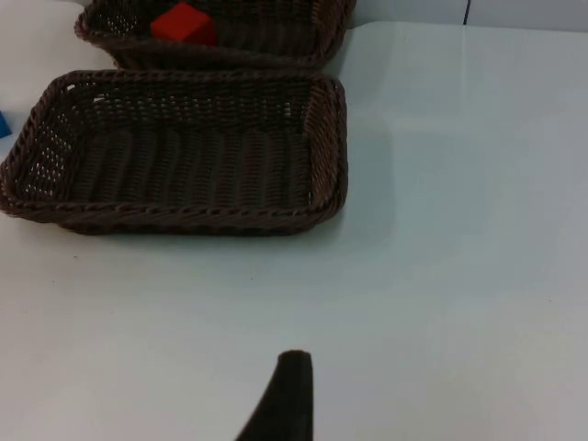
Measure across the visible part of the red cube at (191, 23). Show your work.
Actual span ≈ 6.3 cm
Edges: (156, 19), (213, 26)
Span in pixels = sqrt((213 - 156)^2 + (26 - 19)^2) = 57 px
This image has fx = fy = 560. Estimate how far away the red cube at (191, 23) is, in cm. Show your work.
Depth = focal length * actual span / span in pixels = 560 * 6.3 / 57 = 61.9 cm
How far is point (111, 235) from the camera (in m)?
0.511
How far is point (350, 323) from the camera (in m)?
0.443
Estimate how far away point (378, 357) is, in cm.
42.4
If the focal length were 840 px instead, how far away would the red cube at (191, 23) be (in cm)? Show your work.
Depth = focal length * actual span / span in pixels = 840 * 6.3 / 57 = 92.8 cm
